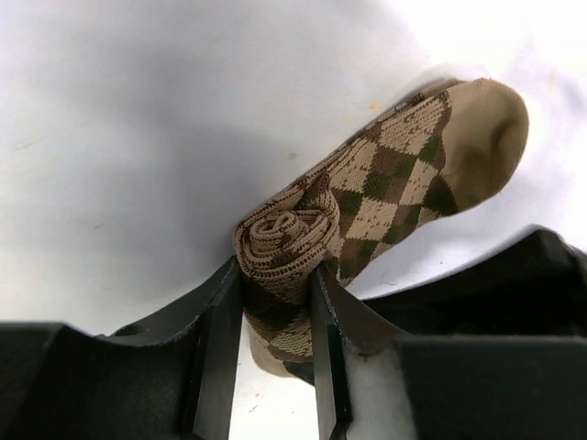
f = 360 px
What is the true 3D distance from the spot at pixel (199, 194) to the spot at pixel (297, 390)?
Answer:
19 cm
For this image, determine the depth of the spot at pixel (199, 194).
Answer:
13 cm
Estimate the distance between the camera and the spot at pixel (571, 71).
Answer:
22 cm
Now find how far the spot at pixel (439, 366) is from the spot at pixel (273, 307).
Answer:
11 cm
How far is the spot at pixel (440, 344) to the spot at pixel (39, 163)?
Answer:
11 cm
Tell me how far into the scene the spot at pixel (297, 390) sits, measured from the camera.
Answer:
26 cm
